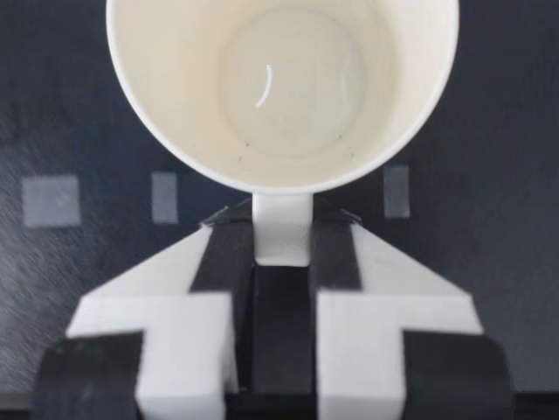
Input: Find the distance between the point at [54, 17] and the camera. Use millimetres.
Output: 215 mm
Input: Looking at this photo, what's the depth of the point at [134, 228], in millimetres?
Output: 218 mm
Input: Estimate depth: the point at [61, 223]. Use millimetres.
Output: 220 mm
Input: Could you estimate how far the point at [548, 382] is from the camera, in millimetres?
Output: 212 mm
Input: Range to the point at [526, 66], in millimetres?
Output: 205 mm
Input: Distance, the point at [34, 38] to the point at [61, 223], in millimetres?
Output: 73 mm
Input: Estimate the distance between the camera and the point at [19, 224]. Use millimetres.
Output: 221 mm
